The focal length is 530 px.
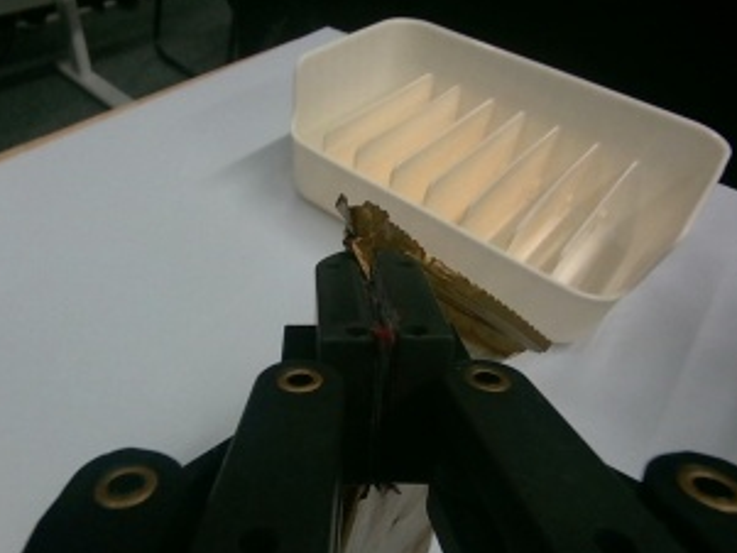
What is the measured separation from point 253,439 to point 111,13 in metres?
2.519

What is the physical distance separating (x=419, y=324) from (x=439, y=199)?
24.0cm

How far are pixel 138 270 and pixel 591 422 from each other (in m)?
0.265

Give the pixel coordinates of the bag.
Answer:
(432,285)

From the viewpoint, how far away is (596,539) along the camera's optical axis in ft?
0.168

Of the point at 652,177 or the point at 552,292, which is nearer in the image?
the point at 552,292

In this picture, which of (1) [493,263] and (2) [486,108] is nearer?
(1) [493,263]

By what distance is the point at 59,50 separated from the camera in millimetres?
1834

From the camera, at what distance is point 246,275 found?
318 millimetres

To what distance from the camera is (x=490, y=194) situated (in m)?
0.312

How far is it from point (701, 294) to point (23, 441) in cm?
40.2

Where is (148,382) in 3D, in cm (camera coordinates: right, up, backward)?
(-11.1, -5.4, -25.7)

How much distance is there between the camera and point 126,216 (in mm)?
338

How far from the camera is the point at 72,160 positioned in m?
0.372

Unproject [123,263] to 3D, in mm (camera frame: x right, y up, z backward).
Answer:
(-149, 8, -309)

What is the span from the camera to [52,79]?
1.695 metres

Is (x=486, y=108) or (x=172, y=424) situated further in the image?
(x=486, y=108)

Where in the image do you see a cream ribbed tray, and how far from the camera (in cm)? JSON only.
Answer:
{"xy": [517, 170], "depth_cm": 33.1}

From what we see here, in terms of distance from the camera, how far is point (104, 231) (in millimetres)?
327
